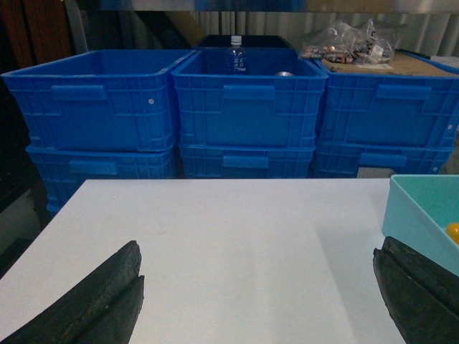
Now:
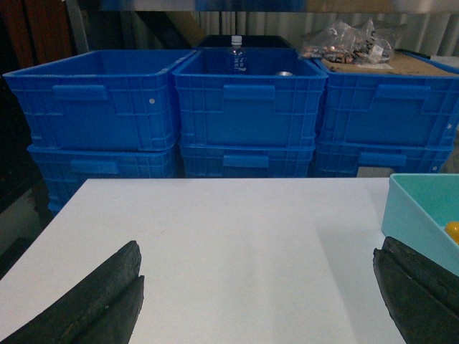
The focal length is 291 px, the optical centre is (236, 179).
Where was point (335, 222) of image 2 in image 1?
[335, 223]
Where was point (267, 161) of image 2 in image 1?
[266, 162]
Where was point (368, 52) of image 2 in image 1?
[368, 52]
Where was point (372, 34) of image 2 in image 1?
[372, 34]
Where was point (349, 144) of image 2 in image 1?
[349, 144]
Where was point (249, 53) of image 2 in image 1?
[249, 53]
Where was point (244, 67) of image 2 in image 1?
[244, 67]
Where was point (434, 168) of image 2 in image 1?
[435, 169]
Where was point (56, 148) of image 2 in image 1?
[54, 149]
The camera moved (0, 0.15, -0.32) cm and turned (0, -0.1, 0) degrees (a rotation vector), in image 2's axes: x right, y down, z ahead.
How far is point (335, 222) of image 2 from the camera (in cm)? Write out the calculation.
Match in image 1: (335, 223)
Lens distortion: small
Without the rotation = (335, 223) rotated by (0, 0.1, 0) degrees = (336, 223)
Parallax in x = 336 − 335 = 1 px, too small to triangulate
Depth ≈ 50.6 cm
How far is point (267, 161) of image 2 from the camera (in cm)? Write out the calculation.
Match in image 1: (266, 162)
Lens distortion: small
Without the rotation = (266, 162) rotated by (0, 0.1, 0) degrees = (267, 162)
Parallax in y = 162 − 161 = 1 px, too small to triangulate
Depth ≈ 65.7 cm
